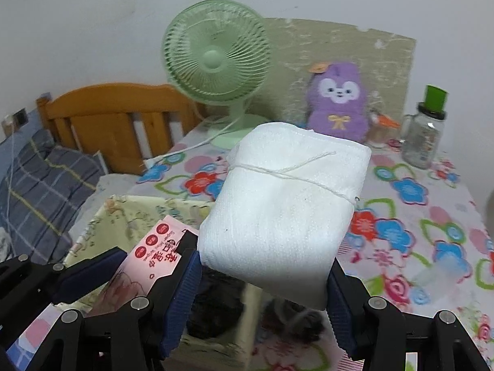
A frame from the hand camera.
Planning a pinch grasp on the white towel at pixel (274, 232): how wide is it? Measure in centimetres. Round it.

6 centimeters.

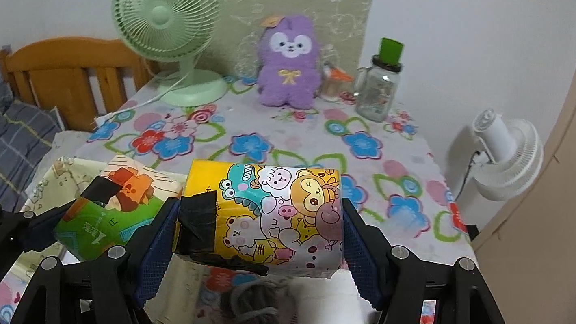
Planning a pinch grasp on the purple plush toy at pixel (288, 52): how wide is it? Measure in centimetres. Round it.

12 centimeters.

